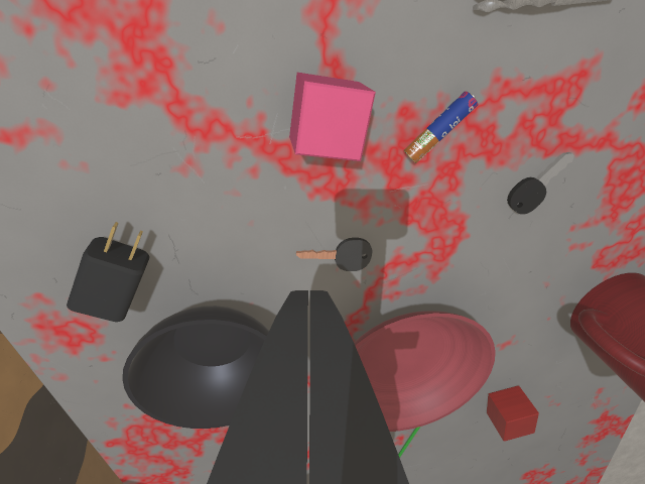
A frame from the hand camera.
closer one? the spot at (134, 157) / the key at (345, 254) The spot at (134, 157) is nearer.
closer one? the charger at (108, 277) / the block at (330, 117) The block is nearer.
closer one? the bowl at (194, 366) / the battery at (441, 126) The battery is nearer.
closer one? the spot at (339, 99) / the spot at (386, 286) The spot at (339, 99) is nearer.
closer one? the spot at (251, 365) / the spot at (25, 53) The spot at (25, 53) is nearer.
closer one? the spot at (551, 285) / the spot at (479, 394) The spot at (551, 285) is nearer.
